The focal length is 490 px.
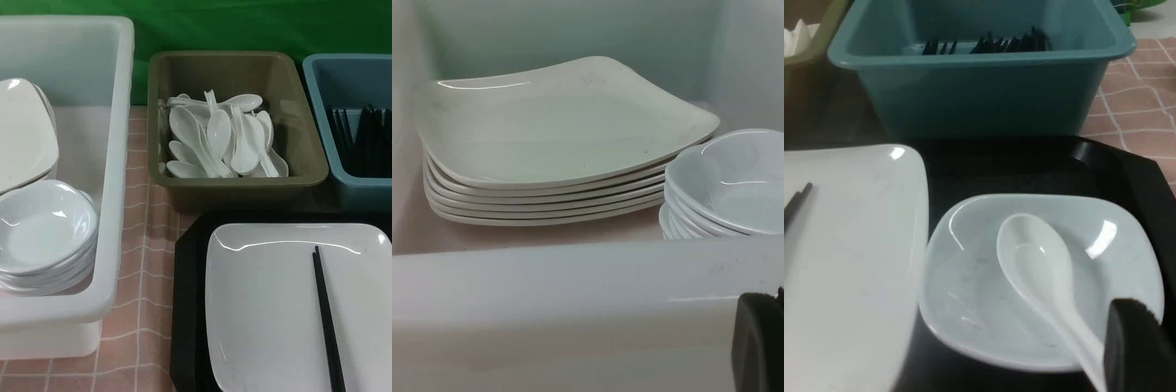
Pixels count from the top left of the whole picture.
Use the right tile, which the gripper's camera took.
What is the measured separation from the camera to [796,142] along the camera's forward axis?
441 millimetres

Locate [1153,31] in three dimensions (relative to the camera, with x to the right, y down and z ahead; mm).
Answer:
(222, -211, 635)

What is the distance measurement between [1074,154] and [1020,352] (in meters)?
0.20

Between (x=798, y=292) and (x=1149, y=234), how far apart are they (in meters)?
0.22

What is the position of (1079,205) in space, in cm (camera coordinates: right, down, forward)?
(6.3, 0.6, 31.0)

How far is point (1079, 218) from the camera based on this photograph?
1.010 feet

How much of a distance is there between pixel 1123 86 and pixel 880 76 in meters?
0.27

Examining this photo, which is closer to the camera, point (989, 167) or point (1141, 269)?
point (1141, 269)

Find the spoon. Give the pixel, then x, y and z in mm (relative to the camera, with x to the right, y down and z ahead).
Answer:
(1037, 261), at (33, 37, 279)

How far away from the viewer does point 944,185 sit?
391 millimetres

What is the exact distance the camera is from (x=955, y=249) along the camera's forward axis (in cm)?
29.3

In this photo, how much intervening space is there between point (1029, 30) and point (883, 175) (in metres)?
0.32

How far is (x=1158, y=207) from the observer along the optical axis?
0.32 m

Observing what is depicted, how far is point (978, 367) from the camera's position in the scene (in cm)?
26.4

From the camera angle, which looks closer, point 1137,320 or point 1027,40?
point 1137,320

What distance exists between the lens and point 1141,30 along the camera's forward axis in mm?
643

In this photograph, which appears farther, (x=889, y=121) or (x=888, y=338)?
(x=889, y=121)

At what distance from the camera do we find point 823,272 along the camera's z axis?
0.32 meters
